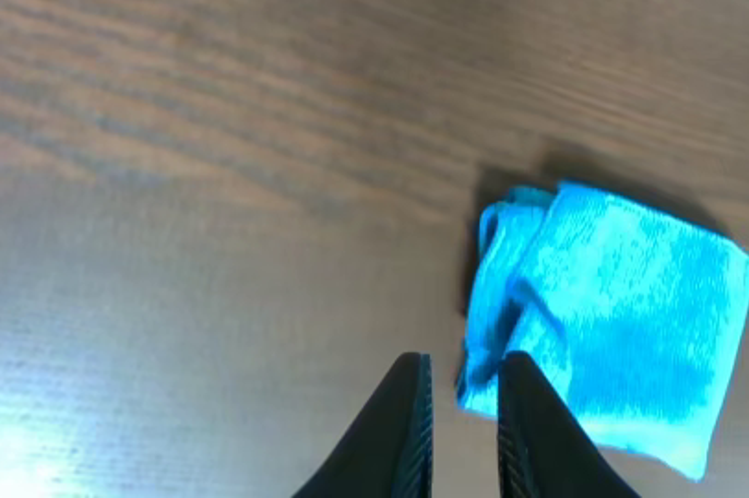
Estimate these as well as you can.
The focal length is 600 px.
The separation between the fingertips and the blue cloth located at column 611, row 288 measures 21.8 centimetres.
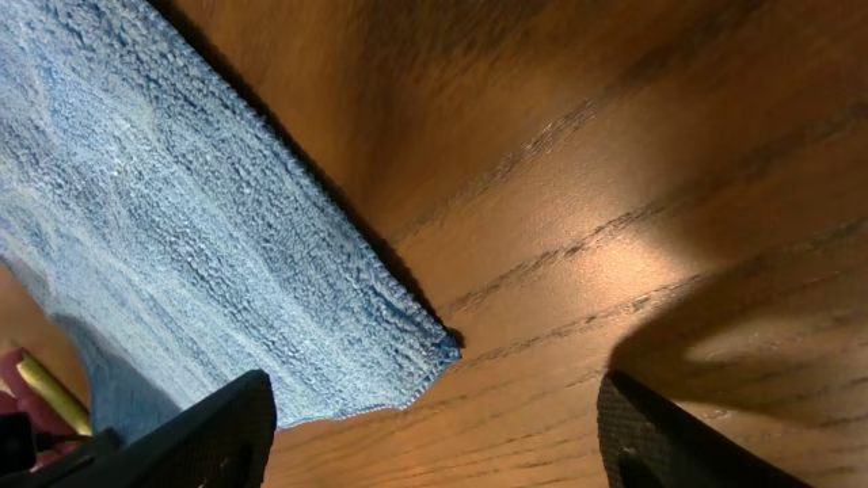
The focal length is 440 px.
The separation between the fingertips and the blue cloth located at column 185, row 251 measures 11.1 centimetres.
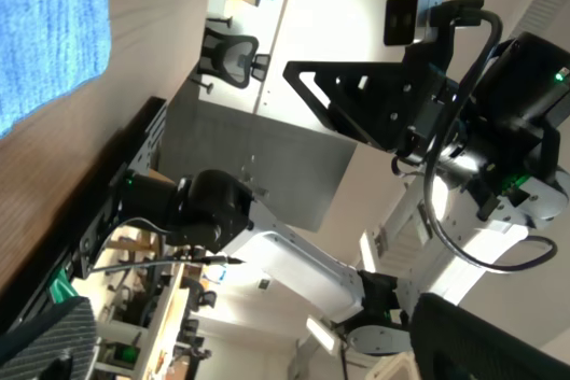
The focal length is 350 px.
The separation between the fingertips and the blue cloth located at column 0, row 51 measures 20.1 centimetres.
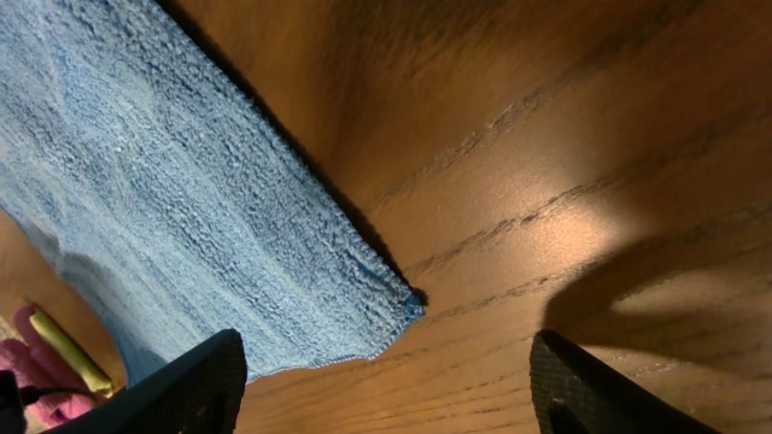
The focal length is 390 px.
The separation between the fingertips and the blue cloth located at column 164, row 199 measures 11.6 centimetres.
